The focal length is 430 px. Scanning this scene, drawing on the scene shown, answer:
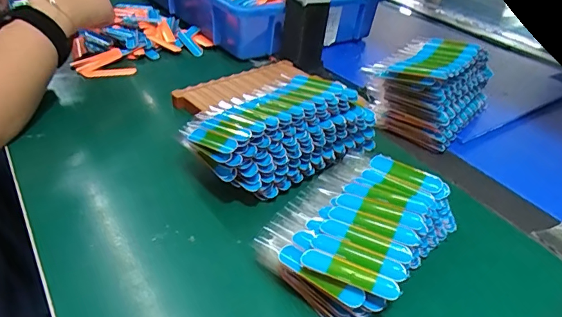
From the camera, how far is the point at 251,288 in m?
0.300

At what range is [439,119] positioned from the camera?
452mm

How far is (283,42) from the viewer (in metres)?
0.604

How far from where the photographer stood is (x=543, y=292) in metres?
0.314

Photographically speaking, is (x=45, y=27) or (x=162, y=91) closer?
(x=45, y=27)

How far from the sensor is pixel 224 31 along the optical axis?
0.634 meters

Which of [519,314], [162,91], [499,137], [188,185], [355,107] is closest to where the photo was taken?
[519,314]

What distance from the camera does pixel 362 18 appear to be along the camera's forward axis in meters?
0.704

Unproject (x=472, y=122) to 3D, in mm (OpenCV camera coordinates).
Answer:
(227, -43, 513)

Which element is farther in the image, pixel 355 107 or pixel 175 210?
pixel 355 107

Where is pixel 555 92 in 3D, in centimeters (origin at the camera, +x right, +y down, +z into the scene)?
(39.4, -9.4, 62.1)

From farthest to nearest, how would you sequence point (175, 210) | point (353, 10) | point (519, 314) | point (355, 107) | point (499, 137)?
point (353, 10), point (499, 137), point (355, 107), point (175, 210), point (519, 314)

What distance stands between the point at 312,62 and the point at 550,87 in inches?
13.89

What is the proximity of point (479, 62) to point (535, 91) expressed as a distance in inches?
6.42

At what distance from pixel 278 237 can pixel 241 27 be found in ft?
1.201

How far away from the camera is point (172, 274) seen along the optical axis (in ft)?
0.994

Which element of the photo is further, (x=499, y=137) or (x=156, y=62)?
(x=156, y=62)

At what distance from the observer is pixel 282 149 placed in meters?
0.369

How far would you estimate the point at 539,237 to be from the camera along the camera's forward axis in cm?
36.6

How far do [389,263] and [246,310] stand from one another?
98 millimetres

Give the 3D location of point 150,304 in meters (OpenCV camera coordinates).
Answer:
(-0.085, 0.095, 0.282)

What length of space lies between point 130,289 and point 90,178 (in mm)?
128

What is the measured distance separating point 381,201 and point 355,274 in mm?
76
